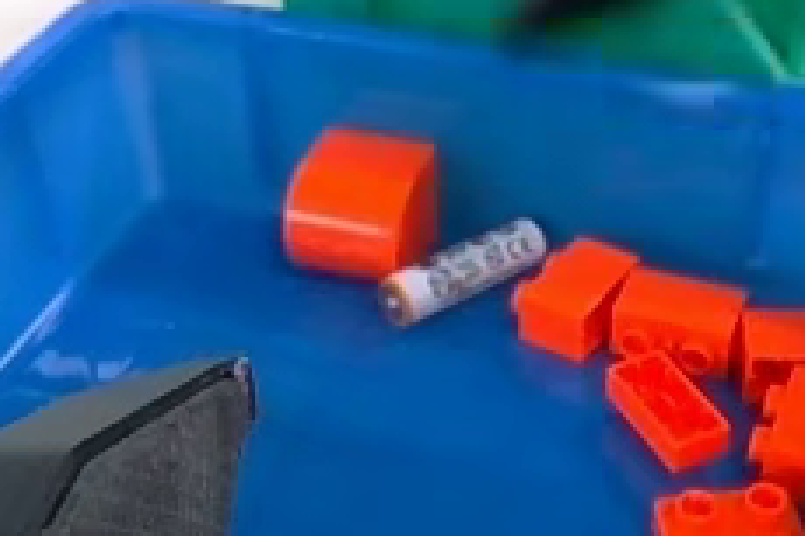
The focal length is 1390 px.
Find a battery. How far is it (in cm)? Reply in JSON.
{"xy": [488, 260], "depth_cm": 34.7}
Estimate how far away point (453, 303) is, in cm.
34.5
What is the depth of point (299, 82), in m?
0.356
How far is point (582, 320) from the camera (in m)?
0.330
